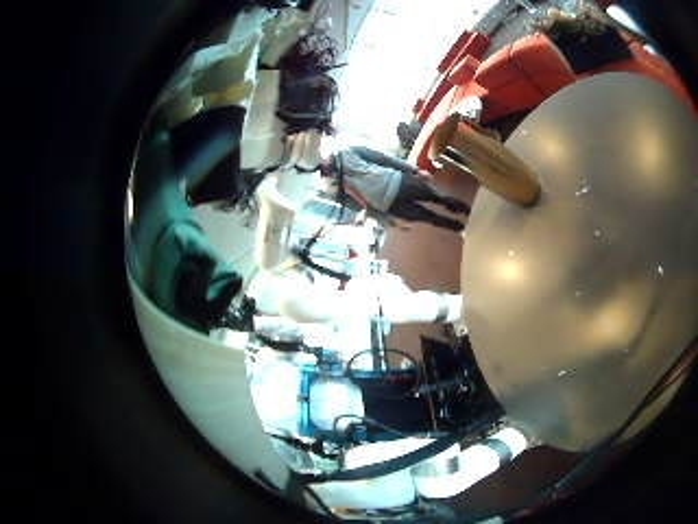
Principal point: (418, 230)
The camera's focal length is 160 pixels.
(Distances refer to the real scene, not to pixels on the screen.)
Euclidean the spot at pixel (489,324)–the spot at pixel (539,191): 0.364 meters
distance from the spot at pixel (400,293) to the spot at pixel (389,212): 0.964 meters
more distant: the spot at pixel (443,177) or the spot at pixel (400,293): the spot at pixel (443,177)
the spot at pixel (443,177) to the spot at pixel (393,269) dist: 2.053 meters
